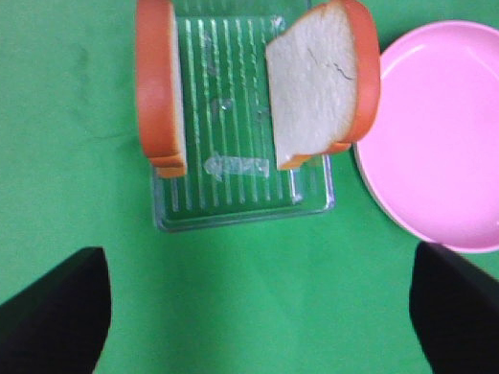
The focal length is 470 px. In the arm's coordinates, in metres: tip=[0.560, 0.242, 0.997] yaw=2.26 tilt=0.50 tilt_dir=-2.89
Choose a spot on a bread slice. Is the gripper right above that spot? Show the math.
Bread slice: pixel (324, 61)
Going straight down, the gripper lands at: (176, 219)
Offset right in the image ≈ 0.086 m
Offset up in the image ≈ 0.109 m
Image right, in the arm's axes = (cos(yaw), sin(yaw)) = (cos(2.26), sin(2.26)) = (-0.636, 0.772)
Image up, in the arm's axes = (-sin(yaw), cos(yaw)) = (-0.772, -0.636)
Move = offset right * image right + offset up * image up = 0.086 * (-0.636, 0.772) + 0.109 * (-0.772, -0.636) = (-0.139, -0.003) m
New position = tip + move = (0.560, 0.242) + (-0.139, -0.003) = (0.421, 0.239) m
Distance to move = sqrt((-0.139)^2 + (-0.003)^2) = 0.139 m
Lined up (within 0.02 m)? 0.139 >= 0.02, so no
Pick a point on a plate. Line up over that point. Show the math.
Plate: pixel (463, 155)
Going straight down, the gripper lands at: (176, 219)
Offset right in the image ≈ 0.260 m
Offset up in the image ≈ 0.059 m
Image right, in the arm's axes = (cos(yaw), sin(yaw)) = (cos(2.26), sin(2.26)) = (-0.636, 0.772)
Image up, in the arm's axes = (-sin(yaw), cos(yaw)) = (-0.772, -0.636)
Move = offset right * image right + offset up * image up = 0.260 * (-0.636, 0.772) + 0.059 * (-0.772, -0.636) = (-0.211, 0.163) m
New position = tip + move = (0.560, 0.242) + (-0.211, 0.163) = (0.349, 0.405) m
Distance to move = sqrt((-0.211)^2 + 0.163^2) = 0.267 m
Lined up before the move (within 0.02 m)? 0.267 >= 0.02, so no
